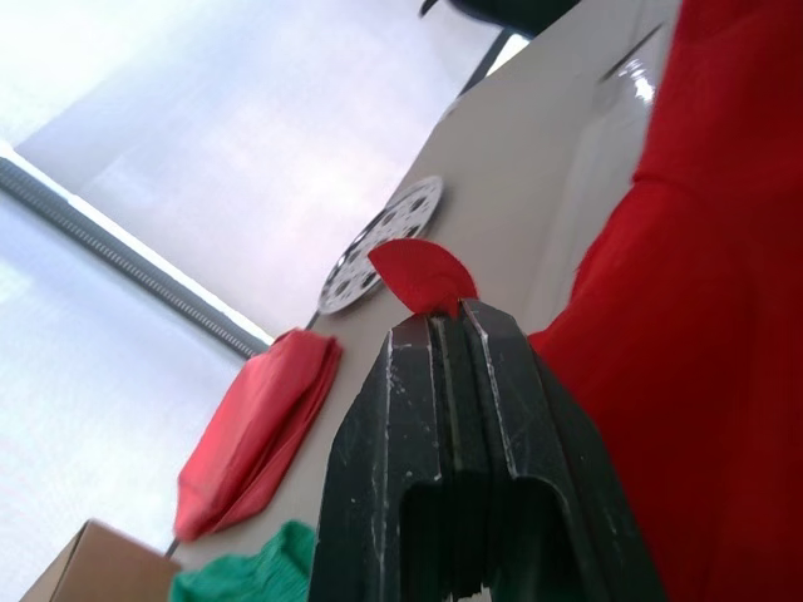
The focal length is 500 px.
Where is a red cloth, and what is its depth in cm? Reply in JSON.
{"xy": [235, 469], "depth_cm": 42.1}
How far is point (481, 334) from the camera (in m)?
0.075
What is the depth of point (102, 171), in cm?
74.4
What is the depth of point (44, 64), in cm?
72.6
